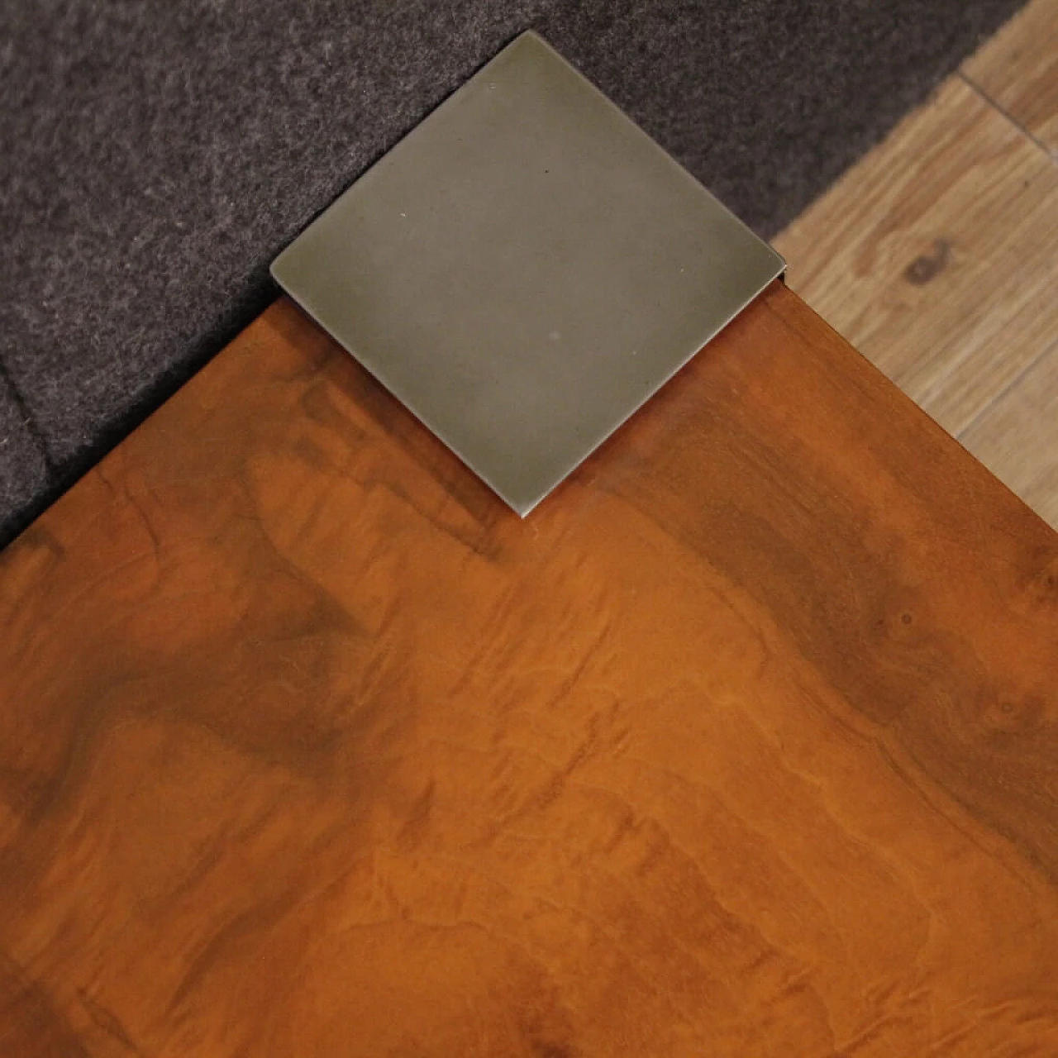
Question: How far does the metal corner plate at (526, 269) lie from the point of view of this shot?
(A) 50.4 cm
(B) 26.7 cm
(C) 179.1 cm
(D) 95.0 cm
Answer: A

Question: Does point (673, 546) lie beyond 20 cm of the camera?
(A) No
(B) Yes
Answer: B

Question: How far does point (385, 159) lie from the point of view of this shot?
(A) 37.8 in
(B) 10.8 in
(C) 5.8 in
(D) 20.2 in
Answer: D

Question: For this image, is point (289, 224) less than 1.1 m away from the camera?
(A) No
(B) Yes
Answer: B

